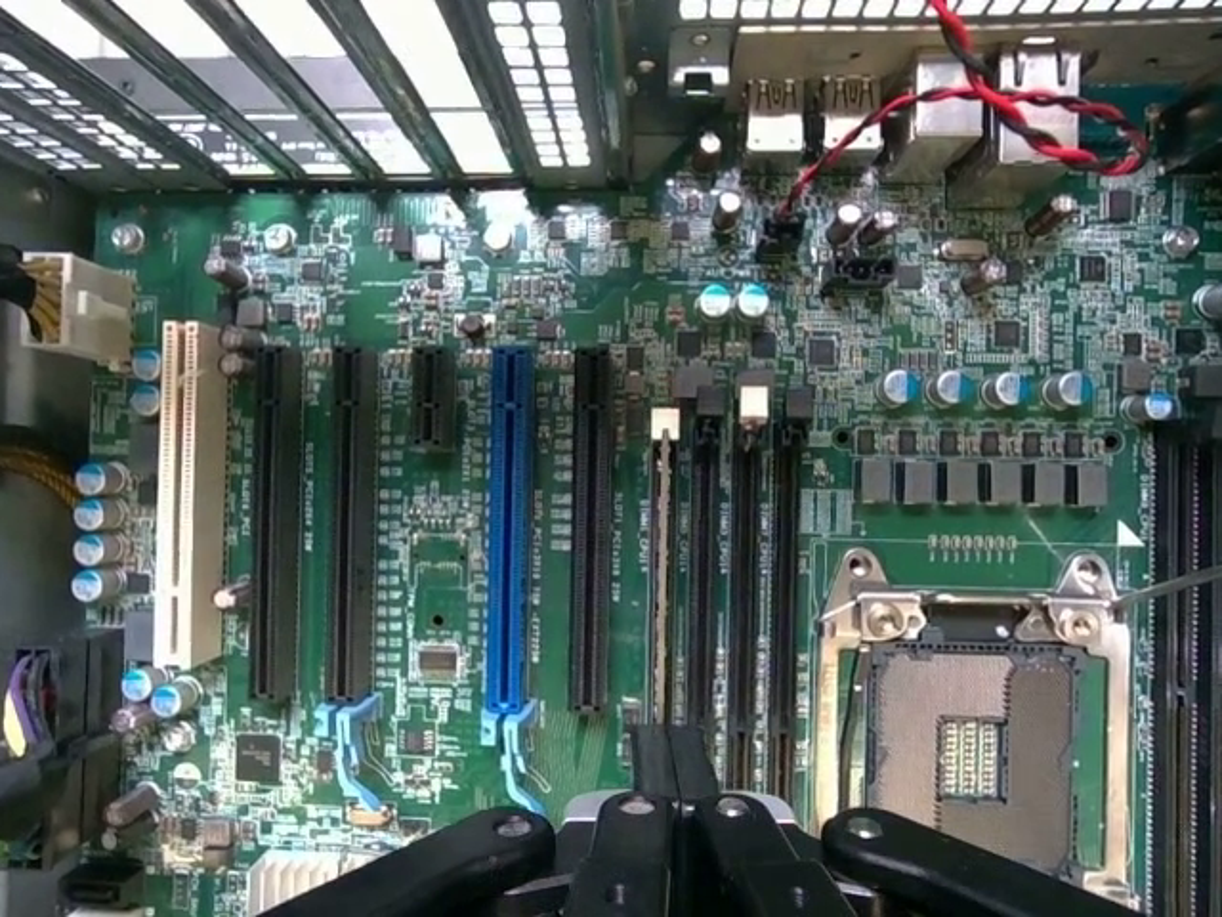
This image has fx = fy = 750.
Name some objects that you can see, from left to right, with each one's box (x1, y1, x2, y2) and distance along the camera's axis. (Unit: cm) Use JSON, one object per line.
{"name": "white power connector", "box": [21, 252, 136, 365], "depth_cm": 18.1}
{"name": "green motherboard", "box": [95, 170, 1222, 917], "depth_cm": 19.1}

